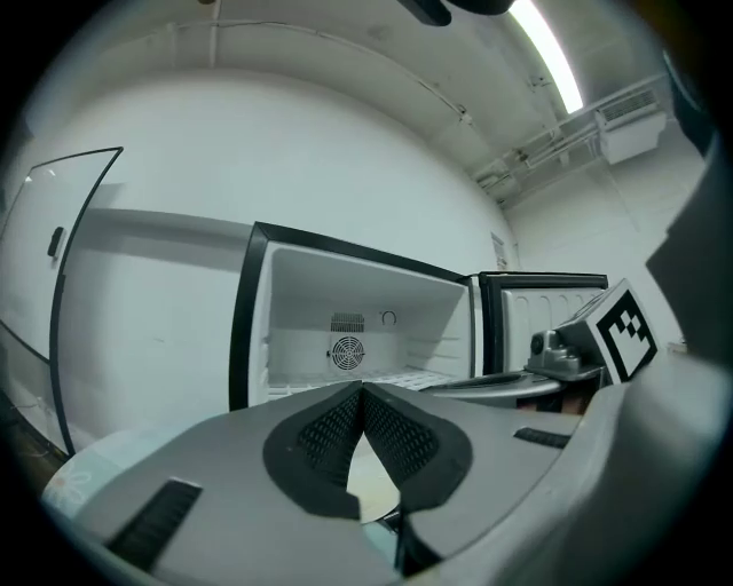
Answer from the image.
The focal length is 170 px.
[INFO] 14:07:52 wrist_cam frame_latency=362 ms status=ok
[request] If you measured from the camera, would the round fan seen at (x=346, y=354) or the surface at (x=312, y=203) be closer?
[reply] The round fan seen at (x=346, y=354)
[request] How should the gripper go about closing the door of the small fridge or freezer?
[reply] Push the door's outer side gently and swing it around its hinge until the seal meets the frame.
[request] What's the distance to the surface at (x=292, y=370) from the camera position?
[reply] 34 cm
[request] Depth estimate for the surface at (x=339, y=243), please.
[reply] 22 cm
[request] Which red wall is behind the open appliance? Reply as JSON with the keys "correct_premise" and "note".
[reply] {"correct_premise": false, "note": "The wall behind the open appliance is white, not red."}
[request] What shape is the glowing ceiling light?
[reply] A long, narrow strip
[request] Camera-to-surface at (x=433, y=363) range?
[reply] 38 cm
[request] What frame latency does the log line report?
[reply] 362 ms
